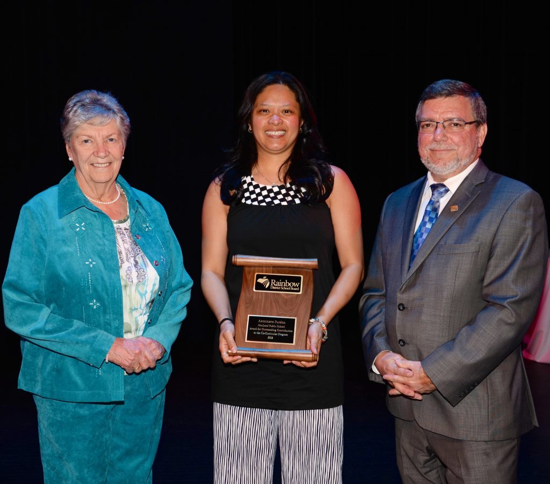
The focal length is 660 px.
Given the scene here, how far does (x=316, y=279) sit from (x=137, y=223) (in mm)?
710

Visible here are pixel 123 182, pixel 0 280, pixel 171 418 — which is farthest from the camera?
pixel 0 280

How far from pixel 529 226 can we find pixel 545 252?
152 mm

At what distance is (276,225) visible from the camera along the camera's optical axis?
245cm

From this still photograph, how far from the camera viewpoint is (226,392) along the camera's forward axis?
2420 millimetres

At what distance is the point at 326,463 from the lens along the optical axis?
2.37m

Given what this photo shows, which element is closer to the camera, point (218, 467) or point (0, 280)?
point (218, 467)

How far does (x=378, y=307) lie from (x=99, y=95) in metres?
1.29

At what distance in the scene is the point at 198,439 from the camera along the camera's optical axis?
419cm

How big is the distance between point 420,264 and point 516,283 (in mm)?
315

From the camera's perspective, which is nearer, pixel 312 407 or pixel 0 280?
pixel 312 407

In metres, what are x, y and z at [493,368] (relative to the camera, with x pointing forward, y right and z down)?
(2.16, 0.71, 0.41)

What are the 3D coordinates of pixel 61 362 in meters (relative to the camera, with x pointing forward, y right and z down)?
(2.29, -0.74, 0.42)

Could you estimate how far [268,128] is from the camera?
2.50 meters

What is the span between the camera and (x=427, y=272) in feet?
7.30

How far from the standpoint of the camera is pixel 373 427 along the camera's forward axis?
4.38 meters

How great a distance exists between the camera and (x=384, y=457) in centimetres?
387

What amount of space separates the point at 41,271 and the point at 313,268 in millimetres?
943

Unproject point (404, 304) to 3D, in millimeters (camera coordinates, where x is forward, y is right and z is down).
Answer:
(2279, 448, 216)

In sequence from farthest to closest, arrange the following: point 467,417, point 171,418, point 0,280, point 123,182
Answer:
point 0,280 > point 171,418 > point 123,182 > point 467,417

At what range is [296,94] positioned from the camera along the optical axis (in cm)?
254

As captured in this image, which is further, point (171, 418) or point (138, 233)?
point (171, 418)

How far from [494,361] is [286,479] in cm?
88
